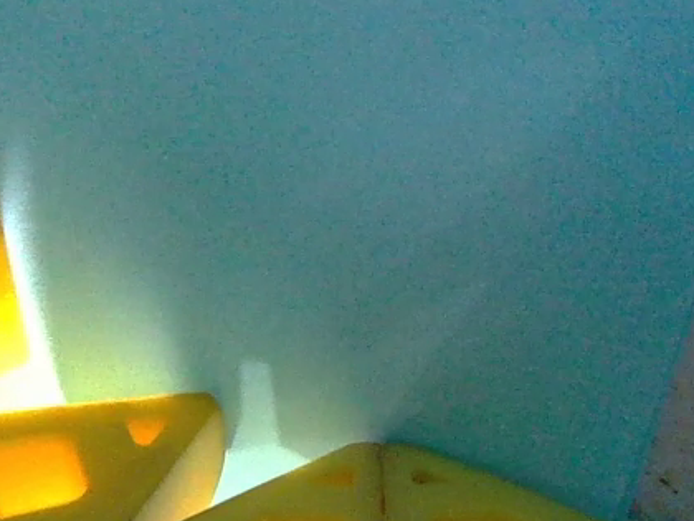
is the spot at pixel 182,124 nearer to camera compared to the paper at 374,83
(a) Yes
(b) No
(b) No

The paper at 374,83 to the spot at pixel 182,124, how far?
(a) 33 mm
(b) 15 mm
(a) 33 mm

If I drew a straight line from the spot at pixel 407,487 to the spot at pixel 194,12, how long would it be?
(a) 39 mm
(b) 64 mm
(b) 64 mm

Taking depth into account, what's the distance between the spot at pixel 666,253 and the spot at pixel 43,255?
(a) 105 mm
(b) 674 mm
(c) 195 mm
(d) 363 mm
(a) 105 mm

What depth does the camera see the spot at pixel 407,487 at?
(a) 77 mm
(b) 40 mm
(a) 77 mm

Depth of the spot at pixel 43,255 from the viewer?
(a) 55 mm
(b) 120 mm
(b) 120 mm

